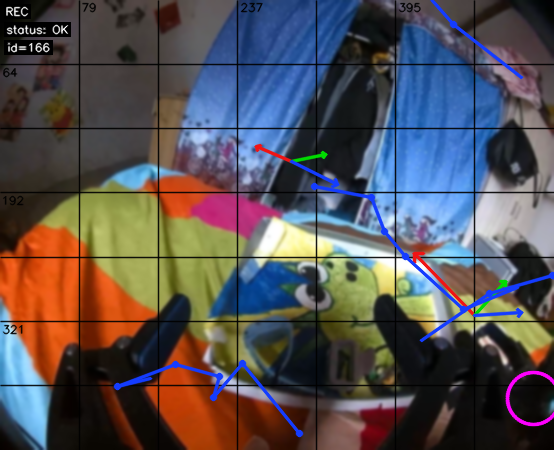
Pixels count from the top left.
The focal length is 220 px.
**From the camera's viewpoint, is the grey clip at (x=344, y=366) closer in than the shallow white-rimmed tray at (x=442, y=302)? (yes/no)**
yes

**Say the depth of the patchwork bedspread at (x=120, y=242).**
Around 27.8 centimetres.

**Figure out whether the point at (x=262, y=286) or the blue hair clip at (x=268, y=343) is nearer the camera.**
the blue hair clip at (x=268, y=343)

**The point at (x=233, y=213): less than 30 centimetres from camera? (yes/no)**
no

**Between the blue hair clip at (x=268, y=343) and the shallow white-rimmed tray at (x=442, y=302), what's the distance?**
approx 30.9 centimetres

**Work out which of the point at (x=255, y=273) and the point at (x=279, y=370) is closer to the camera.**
The point at (x=279, y=370) is nearer the lens.

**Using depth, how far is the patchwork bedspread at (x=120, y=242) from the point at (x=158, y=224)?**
It's about 8.5 centimetres.

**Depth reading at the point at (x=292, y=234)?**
About 35.3 centimetres from the camera.

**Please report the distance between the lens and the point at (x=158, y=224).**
I'd estimate 35.1 centimetres.

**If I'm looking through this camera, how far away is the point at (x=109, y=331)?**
17.9 centimetres, roughly.

